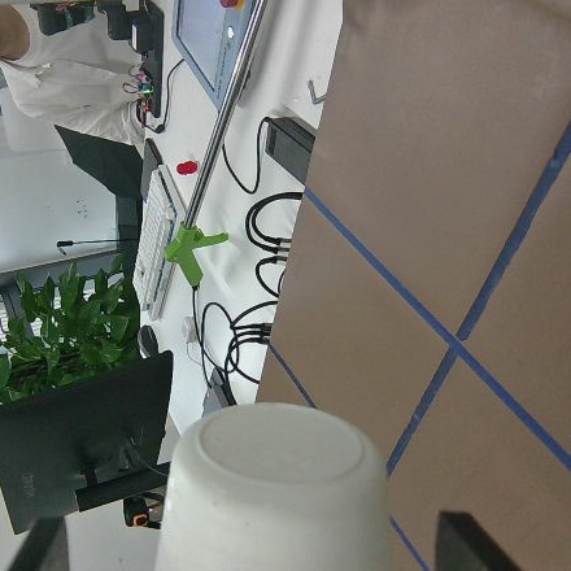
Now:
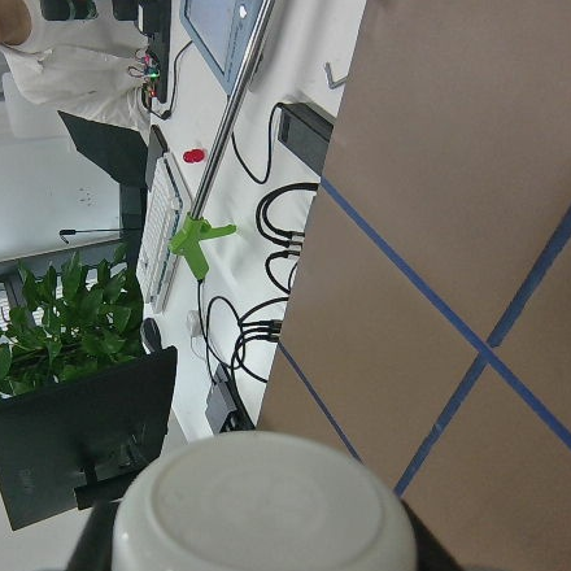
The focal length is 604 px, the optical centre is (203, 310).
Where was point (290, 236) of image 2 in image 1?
[278, 243]
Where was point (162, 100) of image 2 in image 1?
[156, 115]
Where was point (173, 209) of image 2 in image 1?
[167, 219]
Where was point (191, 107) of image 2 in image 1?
[183, 121]
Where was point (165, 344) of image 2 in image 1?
[162, 349]
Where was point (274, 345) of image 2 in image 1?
[265, 347]
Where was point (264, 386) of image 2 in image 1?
[256, 386]
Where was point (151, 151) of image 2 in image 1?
[146, 163]
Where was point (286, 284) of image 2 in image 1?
[275, 289]
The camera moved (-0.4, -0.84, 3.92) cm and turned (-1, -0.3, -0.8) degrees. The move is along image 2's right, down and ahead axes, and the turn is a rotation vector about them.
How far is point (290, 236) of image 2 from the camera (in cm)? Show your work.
Same point in image 1: (278, 243)
Lens distortion: small
Corrected for the turn = (278, 243) rotated by (1, 0.3, 0.8) degrees = (282, 233)
Shift in x = 282 − 290 = -8 px, too small to triangulate
Depth ≈ 74.3 cm
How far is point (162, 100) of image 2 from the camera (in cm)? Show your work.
Same point in image 1: (156, 115)
Lens distortion: small
Corrected for the turn = (156, 115) rotated by (1, 0.3, 0.8) degrees = (162, 103)
Shift in y = 103 − 100 = 3 px, too small to triangulate
Depth ≈ 113.6 cm
